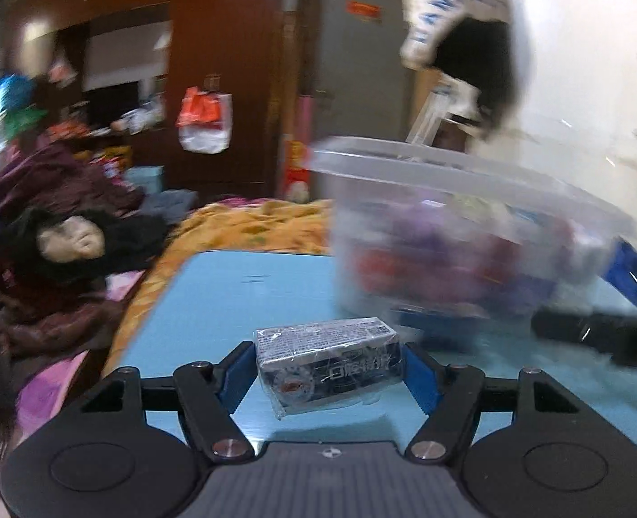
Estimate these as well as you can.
Do you have the small plastic-wrapped dark box in sight? Reply YES or NO. Answer: YES.
